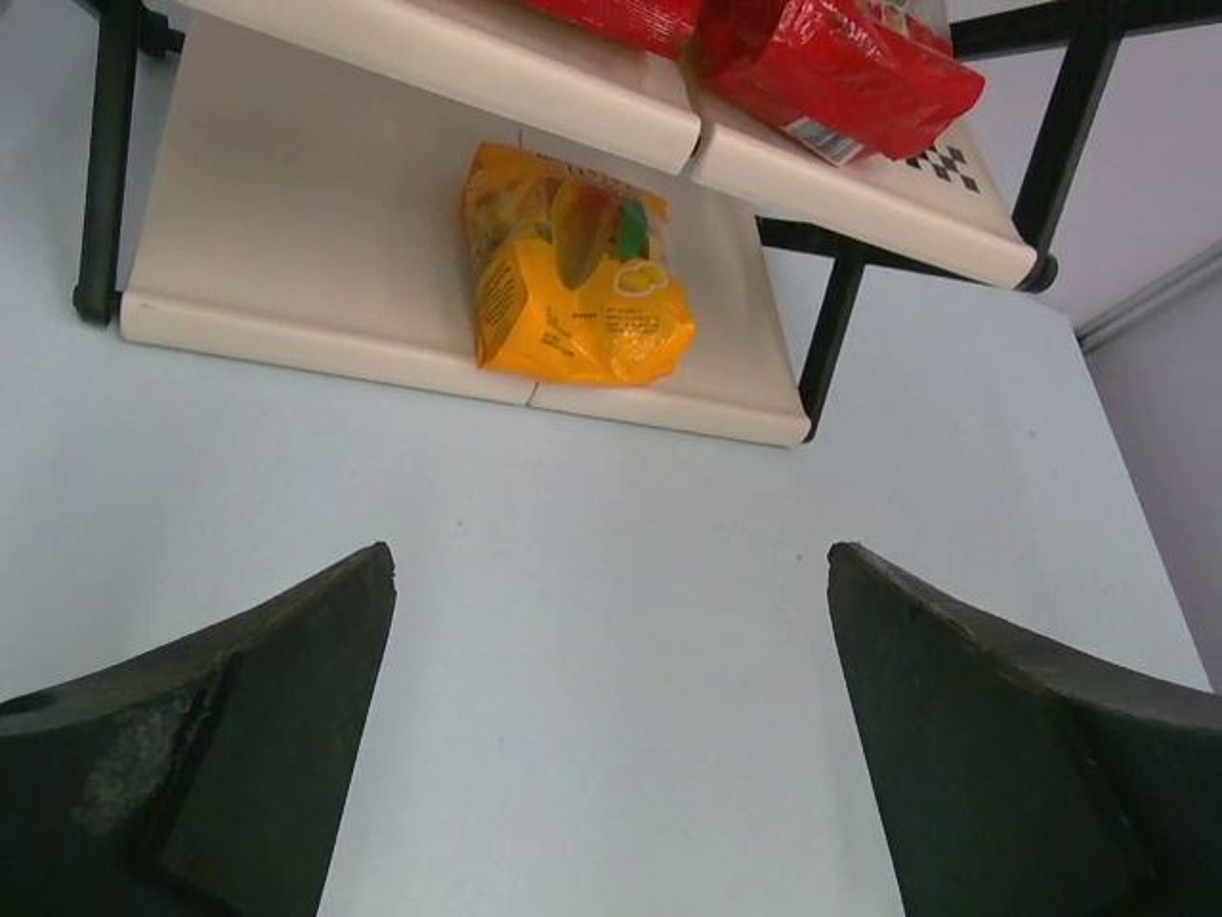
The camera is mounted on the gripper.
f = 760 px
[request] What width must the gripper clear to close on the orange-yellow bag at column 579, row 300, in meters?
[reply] 0.111
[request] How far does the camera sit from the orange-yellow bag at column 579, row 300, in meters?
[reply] 0.434
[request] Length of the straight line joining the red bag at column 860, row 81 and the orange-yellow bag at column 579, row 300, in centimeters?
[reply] 18.7
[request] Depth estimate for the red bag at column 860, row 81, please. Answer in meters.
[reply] 0.303
